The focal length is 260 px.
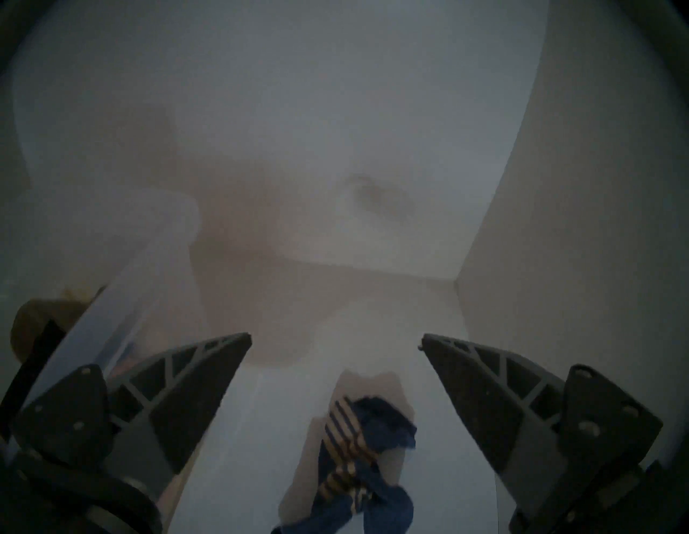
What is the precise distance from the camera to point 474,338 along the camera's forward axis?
364 millimetres

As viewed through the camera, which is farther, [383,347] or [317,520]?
[383,347]

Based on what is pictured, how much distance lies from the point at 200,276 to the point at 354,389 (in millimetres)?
313

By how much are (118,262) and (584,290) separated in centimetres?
42.6

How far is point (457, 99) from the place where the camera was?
28.3 cm

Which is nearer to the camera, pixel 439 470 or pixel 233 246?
pixel 439 470

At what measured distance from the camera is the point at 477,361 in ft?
0.252

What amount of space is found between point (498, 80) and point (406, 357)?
359 mm

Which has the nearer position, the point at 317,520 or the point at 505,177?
the point at 317,520

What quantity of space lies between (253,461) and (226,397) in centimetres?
8.0

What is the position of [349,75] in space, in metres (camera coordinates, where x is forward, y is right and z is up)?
(0.283, 0.010, 0.217)

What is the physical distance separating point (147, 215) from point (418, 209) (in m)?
0.334

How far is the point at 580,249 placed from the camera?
18.9 cm

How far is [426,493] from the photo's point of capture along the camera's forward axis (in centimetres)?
22.7

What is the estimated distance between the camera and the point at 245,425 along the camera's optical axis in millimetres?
269

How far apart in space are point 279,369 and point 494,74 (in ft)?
1.425

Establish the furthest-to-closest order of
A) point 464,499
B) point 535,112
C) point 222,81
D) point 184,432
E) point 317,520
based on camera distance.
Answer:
point 222,81 → point 535,112 → point 464,499 → point 317,520 → point 184,432

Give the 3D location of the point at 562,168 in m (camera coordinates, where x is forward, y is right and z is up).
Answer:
(0.215, 0.210, 0.089)

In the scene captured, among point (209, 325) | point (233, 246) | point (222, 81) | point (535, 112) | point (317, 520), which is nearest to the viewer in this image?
point (317, 520)

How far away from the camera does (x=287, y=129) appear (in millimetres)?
333

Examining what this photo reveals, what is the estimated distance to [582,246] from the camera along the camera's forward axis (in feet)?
0.617

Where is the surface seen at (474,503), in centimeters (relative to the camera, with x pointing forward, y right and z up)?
(21.6, 13.7, -24.7)

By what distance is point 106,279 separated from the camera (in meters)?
0.254
